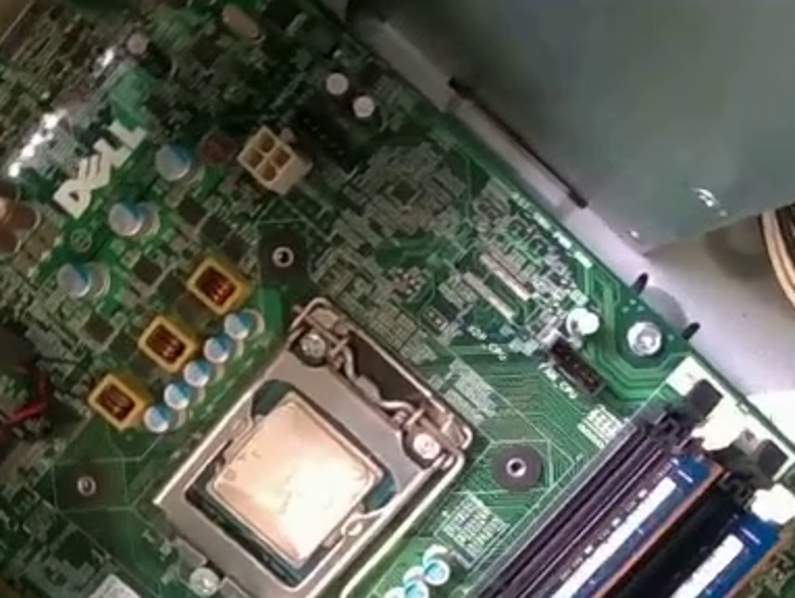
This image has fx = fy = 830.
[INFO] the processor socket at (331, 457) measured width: 0.067 m
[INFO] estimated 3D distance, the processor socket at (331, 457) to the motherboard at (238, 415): 0.025 m
